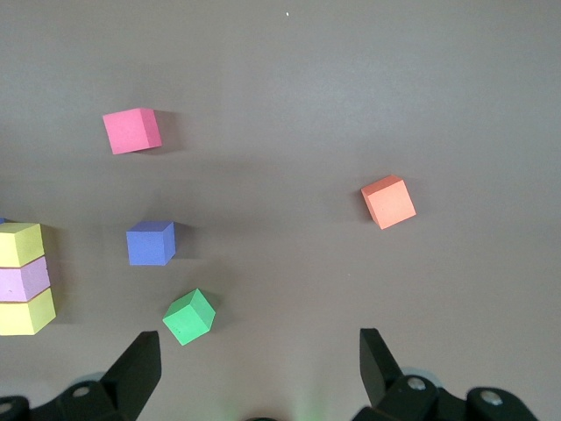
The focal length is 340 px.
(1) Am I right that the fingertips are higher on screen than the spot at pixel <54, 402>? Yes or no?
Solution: yes
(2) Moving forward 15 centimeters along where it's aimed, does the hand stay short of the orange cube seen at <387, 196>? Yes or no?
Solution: yes
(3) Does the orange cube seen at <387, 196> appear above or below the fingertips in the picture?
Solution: above
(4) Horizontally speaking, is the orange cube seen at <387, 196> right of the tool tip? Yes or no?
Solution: yes
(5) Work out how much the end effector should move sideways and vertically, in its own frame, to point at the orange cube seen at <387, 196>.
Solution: 17.8 centimeters to the right; 4.0 centimeters up
